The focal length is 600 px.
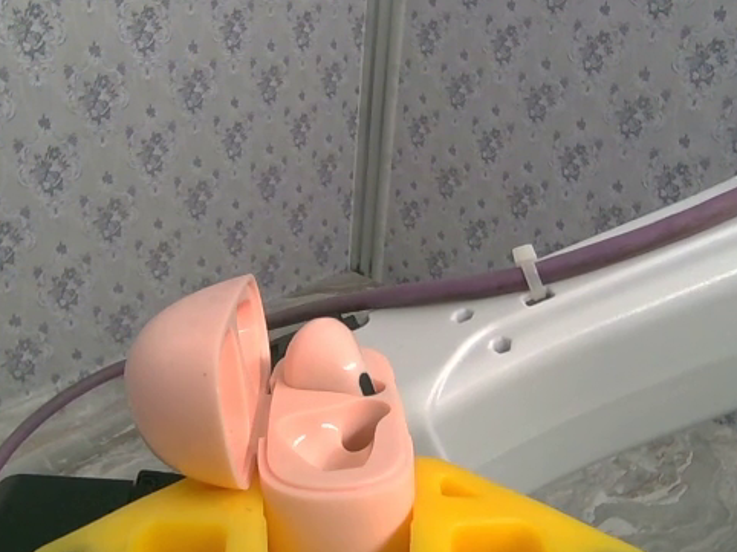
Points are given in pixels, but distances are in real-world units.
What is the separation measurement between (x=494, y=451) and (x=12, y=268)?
1.847 feet

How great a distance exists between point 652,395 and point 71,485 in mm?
193

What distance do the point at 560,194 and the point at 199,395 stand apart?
772mm

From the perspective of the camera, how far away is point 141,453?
54.7cm

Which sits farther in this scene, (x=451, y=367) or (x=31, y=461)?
(x=31, y=461)

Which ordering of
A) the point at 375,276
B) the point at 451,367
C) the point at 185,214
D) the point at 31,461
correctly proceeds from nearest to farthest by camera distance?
the point at 451,367 → the point at 31,461 → the point at 185,214 → the point at 375,276

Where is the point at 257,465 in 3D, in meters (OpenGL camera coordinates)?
(-0.014, -0.024, -0.077)

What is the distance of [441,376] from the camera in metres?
0.164

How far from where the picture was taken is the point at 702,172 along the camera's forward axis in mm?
675

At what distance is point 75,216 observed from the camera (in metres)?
0.607

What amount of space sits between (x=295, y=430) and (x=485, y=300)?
0.376ft

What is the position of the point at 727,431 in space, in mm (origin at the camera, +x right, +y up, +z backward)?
(377, -164, -653)

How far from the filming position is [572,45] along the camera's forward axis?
28.46 inches

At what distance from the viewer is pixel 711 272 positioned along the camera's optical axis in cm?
16.2

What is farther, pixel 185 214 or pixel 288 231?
pixel 288 231

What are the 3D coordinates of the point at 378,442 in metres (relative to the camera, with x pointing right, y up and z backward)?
(0.001, -0.022, -0.078)

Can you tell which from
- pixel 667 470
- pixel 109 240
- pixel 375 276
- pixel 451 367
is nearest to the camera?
pixel 451 367

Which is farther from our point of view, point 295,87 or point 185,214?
point 295,87

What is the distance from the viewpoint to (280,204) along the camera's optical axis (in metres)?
0.838

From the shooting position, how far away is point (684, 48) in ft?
2.144

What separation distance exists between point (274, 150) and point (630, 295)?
2.251 ft

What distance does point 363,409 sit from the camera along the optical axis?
0.088m

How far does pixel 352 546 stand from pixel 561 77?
0.763 metres
